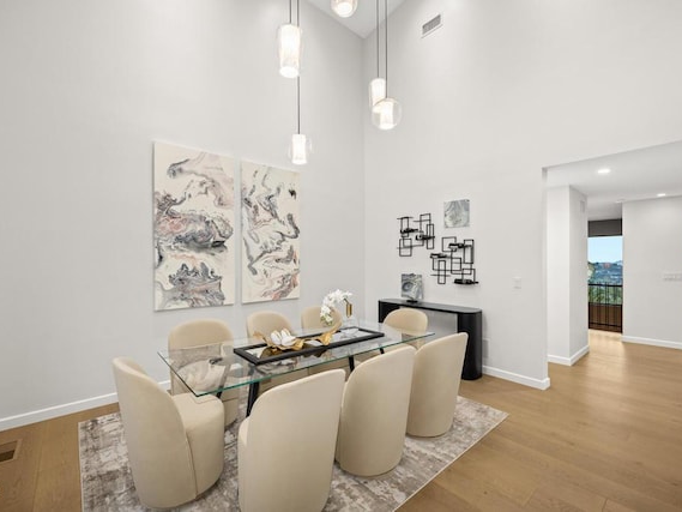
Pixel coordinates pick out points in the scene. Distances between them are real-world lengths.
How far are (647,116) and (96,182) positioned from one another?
16.5 feet

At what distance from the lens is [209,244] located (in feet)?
12.5

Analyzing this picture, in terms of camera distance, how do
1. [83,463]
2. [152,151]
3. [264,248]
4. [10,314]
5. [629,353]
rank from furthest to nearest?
[629,353] → [264,248] → [152,151] → [10,314] → [83,463]

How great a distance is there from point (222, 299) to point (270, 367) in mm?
2008

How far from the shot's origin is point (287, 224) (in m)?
4.52

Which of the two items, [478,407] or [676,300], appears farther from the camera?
[676,300]

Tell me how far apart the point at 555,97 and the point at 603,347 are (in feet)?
13.4

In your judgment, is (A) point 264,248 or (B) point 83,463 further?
(A) point 264,248

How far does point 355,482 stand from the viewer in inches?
82.1

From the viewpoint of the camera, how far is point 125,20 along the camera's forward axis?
3.35 meters

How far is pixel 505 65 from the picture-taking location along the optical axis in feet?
13.3

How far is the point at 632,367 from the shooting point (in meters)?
4.48

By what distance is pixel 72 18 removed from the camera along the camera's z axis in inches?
120

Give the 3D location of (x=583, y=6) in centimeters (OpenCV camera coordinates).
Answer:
(237, -245, 346)

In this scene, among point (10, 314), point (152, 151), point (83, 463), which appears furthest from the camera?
point (152, 151)

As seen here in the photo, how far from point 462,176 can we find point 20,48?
4.61m

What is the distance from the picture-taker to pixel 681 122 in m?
2.95

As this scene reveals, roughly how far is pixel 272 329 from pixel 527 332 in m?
2.78

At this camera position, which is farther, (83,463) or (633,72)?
(633,72)

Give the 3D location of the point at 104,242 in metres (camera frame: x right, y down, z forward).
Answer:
(-2.25, -0.13, 3.20)

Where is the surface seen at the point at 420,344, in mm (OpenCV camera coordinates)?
(837, 944, 3691)

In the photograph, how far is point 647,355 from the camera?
5010 millimetres

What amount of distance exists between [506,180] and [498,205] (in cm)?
30
